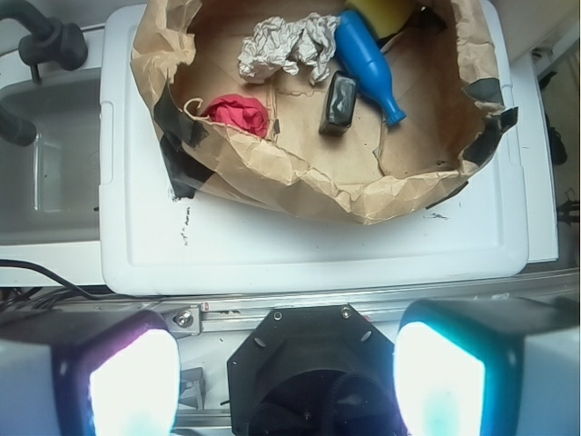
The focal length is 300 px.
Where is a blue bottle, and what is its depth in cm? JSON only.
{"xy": [368, 62], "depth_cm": 26.2}
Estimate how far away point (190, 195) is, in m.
0.278
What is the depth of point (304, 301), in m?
0.272
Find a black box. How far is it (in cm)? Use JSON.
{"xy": [340, 102], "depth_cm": 25.0}
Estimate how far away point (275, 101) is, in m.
0.286
